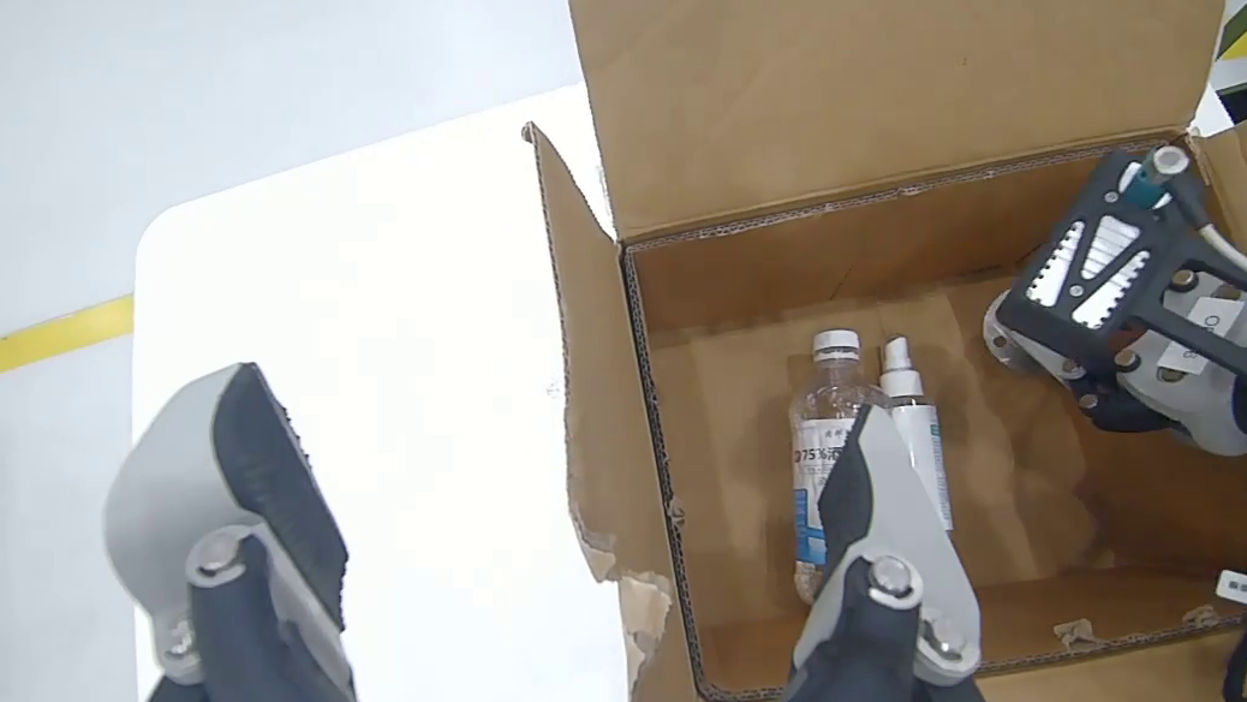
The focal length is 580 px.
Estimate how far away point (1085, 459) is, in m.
0.385
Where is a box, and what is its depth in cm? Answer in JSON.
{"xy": [847, 123], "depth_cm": 27.8}
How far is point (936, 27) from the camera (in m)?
0.251
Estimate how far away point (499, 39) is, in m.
1.306
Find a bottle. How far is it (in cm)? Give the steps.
Position in the image: (917, 417)
Endpoints: (885, 345), (949, 498)
Size in the image = √((949 − 885)² + (498 − 345)²) = 166 px
Actual size ≈ 11.3 cm
Distance from the camera = focal length × actual size / size in the image = 580 × 11.3 / 166 = 39.5 cm
